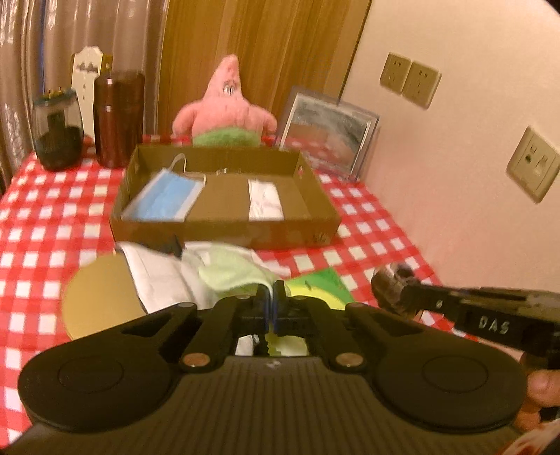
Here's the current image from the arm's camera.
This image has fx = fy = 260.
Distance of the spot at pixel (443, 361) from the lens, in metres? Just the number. 0.051
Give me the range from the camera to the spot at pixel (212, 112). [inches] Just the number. 19.3
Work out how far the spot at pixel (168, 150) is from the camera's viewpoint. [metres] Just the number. 0.462
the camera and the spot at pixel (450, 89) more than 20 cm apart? Yep
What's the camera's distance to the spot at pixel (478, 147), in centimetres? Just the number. 34.0
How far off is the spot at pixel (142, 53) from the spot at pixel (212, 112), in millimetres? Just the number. 1021
